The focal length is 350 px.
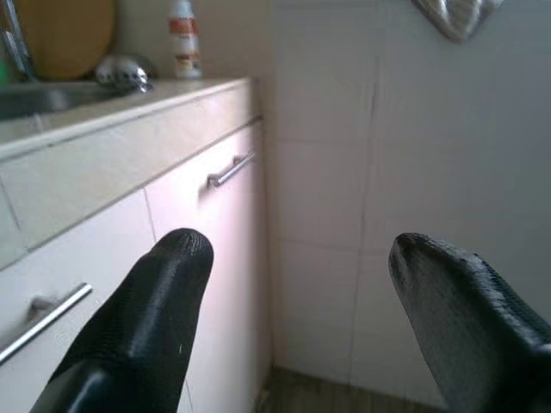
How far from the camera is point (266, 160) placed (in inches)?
30.02

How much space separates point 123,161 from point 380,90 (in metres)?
0.465

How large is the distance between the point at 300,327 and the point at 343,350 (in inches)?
4.97

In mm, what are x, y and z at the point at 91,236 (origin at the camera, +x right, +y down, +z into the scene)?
(-171, 27, 319)

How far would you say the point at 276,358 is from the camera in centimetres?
101.2

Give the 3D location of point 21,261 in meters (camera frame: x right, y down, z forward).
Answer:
(-0.189, 0.041, 0.255)

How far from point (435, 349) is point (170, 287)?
0.198 feet

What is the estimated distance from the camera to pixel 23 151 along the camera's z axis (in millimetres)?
248

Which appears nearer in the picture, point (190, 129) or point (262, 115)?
point (190, 129)

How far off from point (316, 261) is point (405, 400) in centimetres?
46.7

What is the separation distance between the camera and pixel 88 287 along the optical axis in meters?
0.284

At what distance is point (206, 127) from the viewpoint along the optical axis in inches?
19.73

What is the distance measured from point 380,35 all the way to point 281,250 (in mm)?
506

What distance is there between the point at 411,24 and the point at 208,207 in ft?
1.445

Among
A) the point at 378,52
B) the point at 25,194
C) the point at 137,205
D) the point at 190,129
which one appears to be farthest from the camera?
the point at 378,52

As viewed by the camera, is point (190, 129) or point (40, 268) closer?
point (40, 268)

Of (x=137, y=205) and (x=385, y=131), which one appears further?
(x=385, y=131)

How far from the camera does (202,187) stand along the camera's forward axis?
0.511 m

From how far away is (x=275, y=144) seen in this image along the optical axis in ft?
2.430

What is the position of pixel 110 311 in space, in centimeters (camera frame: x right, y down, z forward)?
(-3.1, 1.9, 6.4)

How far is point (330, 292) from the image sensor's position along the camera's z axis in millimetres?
856

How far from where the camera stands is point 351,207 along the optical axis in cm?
75.2

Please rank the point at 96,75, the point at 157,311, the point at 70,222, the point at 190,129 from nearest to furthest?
the point at 157,311
the point at 70,222
the point at 190,129
the point at 96,75
